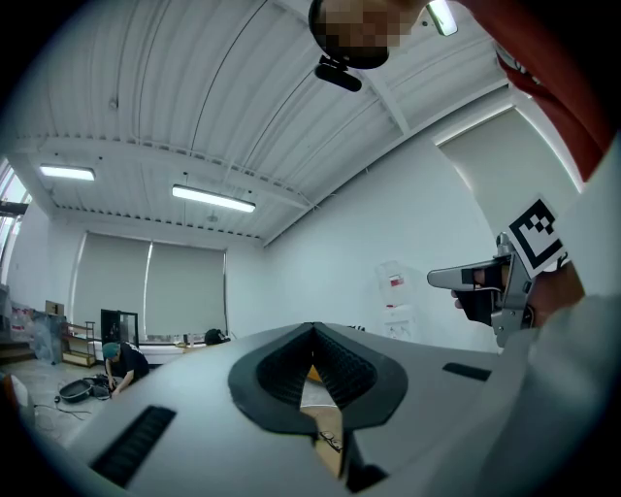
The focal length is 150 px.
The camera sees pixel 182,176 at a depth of 59.8 inches.
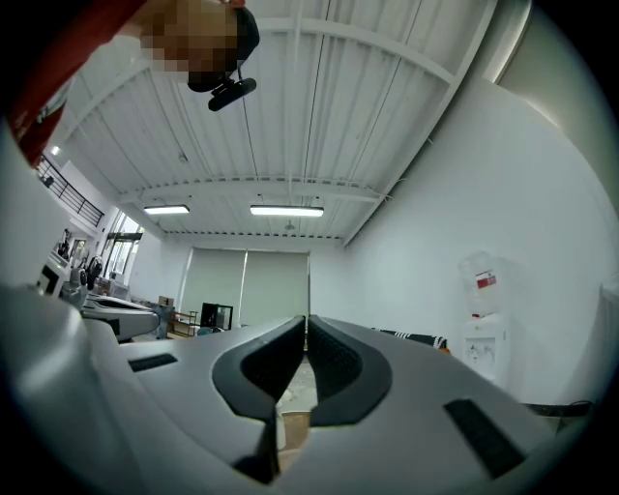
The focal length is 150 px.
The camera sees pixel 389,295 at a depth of 79.0 inches.
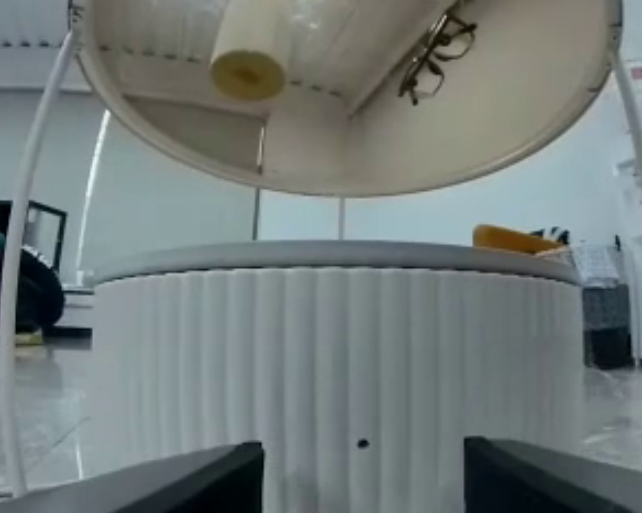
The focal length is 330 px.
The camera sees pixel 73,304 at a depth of 101.1 inches.
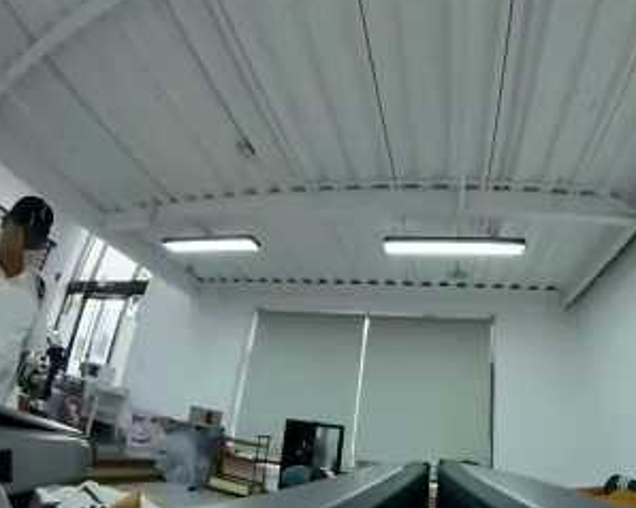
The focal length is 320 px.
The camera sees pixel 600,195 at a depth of 70.8 inches.
